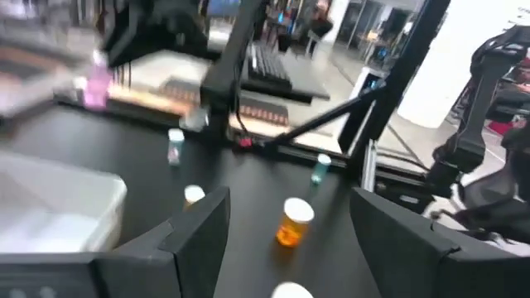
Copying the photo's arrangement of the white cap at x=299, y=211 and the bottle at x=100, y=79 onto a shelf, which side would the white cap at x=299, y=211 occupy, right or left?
right
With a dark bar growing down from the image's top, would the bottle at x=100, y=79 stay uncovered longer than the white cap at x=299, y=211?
no
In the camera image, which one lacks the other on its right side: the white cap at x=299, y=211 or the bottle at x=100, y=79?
the white cap
